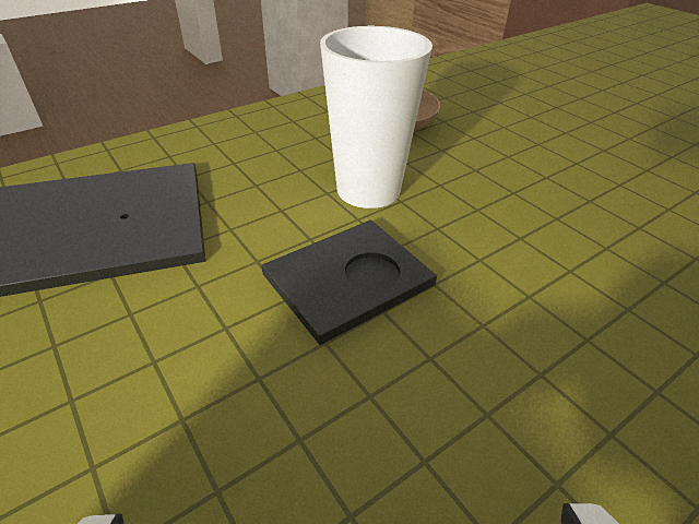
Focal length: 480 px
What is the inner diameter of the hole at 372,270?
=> 33 mm
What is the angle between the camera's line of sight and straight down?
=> 48 deg
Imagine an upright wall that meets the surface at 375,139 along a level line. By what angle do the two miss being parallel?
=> 6 deg
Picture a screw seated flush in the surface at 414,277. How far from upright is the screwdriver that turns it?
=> 0 deg
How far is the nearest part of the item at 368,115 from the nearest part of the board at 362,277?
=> 23 mm
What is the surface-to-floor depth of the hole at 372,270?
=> 4 mm
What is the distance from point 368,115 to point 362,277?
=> 99 mm
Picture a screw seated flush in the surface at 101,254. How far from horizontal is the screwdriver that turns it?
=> 90 deg
